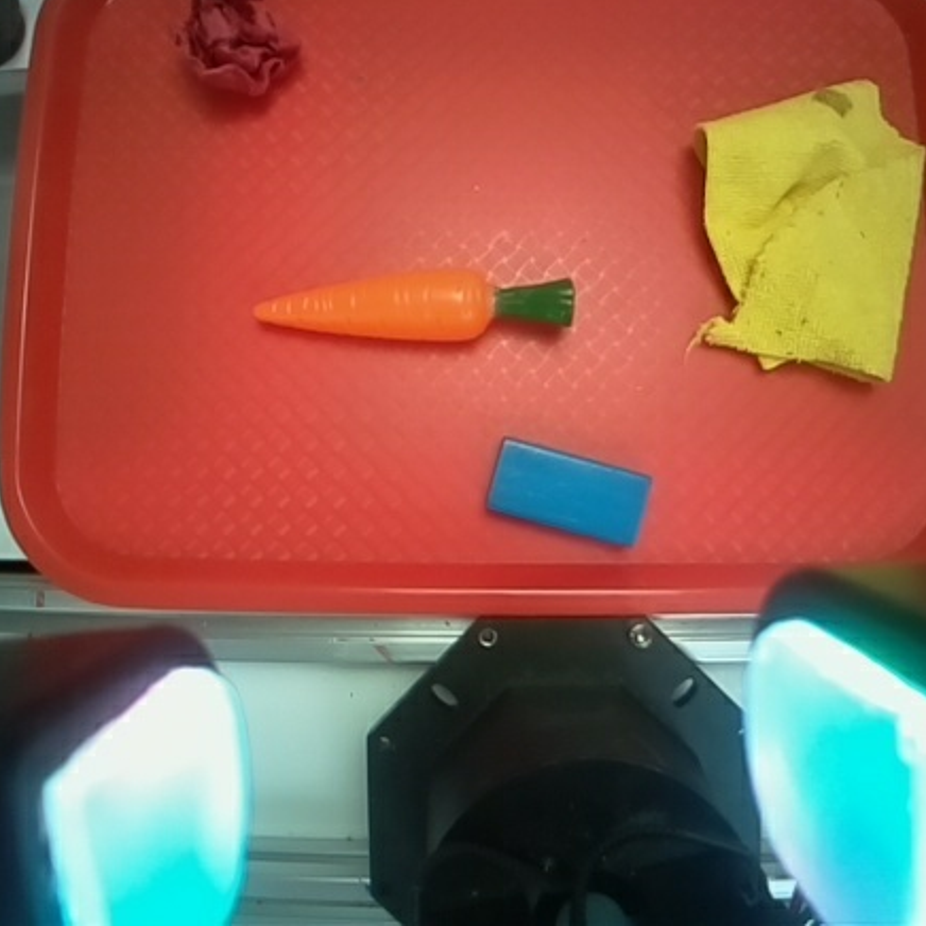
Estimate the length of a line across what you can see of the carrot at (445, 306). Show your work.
True size ≈ 12.7 cm
Opposite edges: (255, 306), (574, 306)
Apparent size = 574 - 255 = 319 px
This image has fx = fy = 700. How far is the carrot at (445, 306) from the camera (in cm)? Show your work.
Depth = focal length × true size / apparent size = 700 × 12.7 / 319 = 27.9 cm
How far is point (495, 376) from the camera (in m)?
0.290
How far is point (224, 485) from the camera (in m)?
0.284
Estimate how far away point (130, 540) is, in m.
0.282
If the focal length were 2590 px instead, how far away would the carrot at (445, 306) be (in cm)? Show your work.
Depth = focal length × true size / apparent size = 2590 × 12.7 / 319 = 103.1 cm
